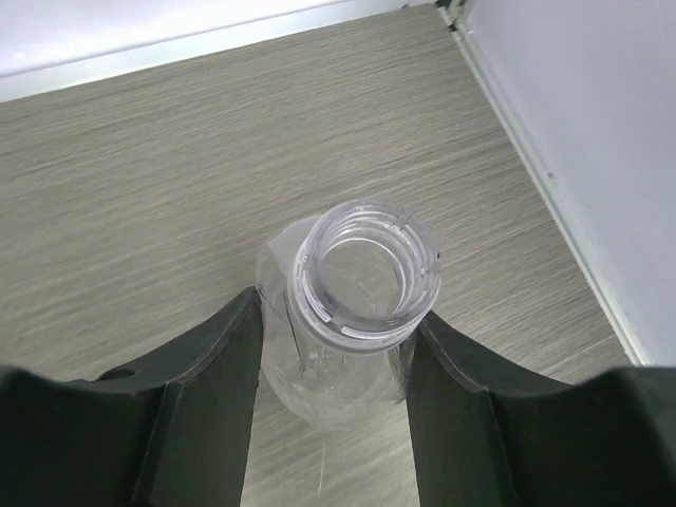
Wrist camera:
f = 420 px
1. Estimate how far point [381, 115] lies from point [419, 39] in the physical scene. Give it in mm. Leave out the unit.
89
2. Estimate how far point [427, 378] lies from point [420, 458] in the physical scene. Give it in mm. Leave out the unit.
26
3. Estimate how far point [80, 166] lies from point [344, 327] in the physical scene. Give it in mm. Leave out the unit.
267
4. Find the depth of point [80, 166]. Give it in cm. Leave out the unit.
28.9
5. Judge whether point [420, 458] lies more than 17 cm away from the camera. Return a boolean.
false
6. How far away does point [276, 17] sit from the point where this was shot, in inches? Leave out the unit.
13.6
